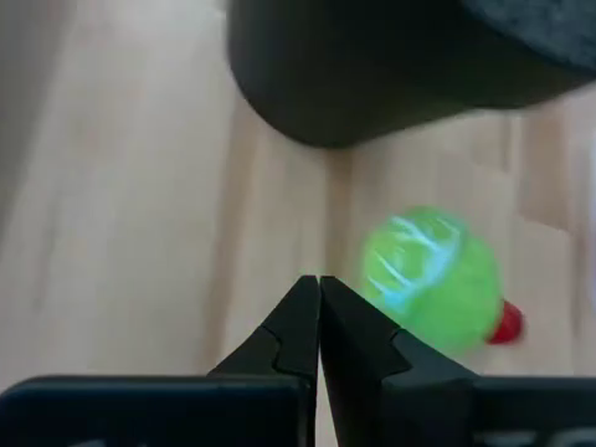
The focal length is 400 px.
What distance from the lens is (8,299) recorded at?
0.11 m

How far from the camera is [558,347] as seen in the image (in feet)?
0.63

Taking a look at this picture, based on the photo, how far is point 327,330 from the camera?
0.287 feet

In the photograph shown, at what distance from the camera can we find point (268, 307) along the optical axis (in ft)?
0.45

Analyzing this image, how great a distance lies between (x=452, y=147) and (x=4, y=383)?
0.616 ft

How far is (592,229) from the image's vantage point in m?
0.22

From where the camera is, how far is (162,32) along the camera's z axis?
142 mm

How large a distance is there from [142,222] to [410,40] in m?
0.09

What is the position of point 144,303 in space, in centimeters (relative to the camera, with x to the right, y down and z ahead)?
(-4.8, 2.5, 12.3)

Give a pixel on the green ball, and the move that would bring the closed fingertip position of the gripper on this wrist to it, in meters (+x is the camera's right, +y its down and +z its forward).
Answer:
(432, 275), offset (0.042, -0.001, 0.039)

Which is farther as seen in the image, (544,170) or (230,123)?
(544,170)

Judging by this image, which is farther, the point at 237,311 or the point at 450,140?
the point at 450,140

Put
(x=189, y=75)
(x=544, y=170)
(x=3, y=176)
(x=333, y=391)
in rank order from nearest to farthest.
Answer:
1. (x=333, y=391)
2. (x=3, y=176)
3. (x=189, y=75)
4. (x=544, y=170)

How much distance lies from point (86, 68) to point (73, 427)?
0.13 meters

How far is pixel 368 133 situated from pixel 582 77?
64 mm

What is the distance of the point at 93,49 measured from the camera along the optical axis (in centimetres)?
13.1

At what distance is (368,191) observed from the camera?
6.41 inches

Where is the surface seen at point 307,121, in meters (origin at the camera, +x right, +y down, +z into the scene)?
(0.003, -0.034, 0.133)
